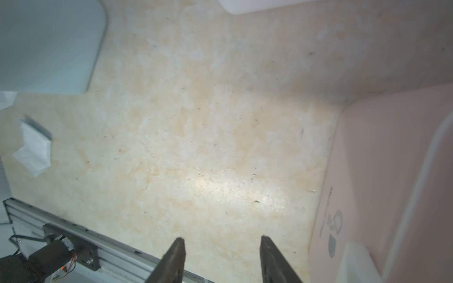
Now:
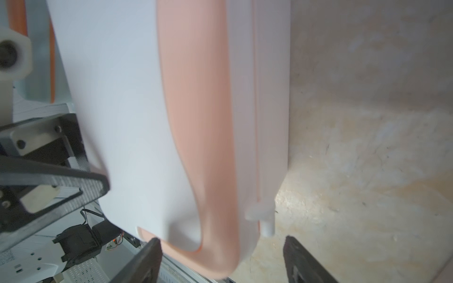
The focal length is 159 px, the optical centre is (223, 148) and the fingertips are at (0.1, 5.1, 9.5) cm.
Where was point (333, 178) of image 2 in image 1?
[308, 160]
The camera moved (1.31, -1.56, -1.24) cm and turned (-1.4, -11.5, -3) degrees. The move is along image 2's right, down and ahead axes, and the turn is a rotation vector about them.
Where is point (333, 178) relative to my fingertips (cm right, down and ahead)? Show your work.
Match in image 1: (308, 160)
Lens distortion: small
Corrected for the turn = (308, 160) rotated by (1.4, 11.5, 3) degrees = (354, 164)
Parallax in x = 354 - 333 = 21 px
Pixels from centre = 354 - 223 = 131 px
Depth = (focal length * move right - pixels from centre * move ahead) / parallax = (159 * 1.31 - 131 * (-1.24)) / 21 = (208.29 - (-162.44)) / 21 = 370.73 / 21 = 17.7 cm
Right of the camera ≈ 12.3 cm
Down from the camera ≈ 3.1 cm
From the fingertips = (right, down, depth) - fingertips = (12.3, 3.1, 17.7) - (0.1, 5.1, 9.5) = (12.2, -2.0, 8.2) cm
Would closing now pinch that exact spot? no
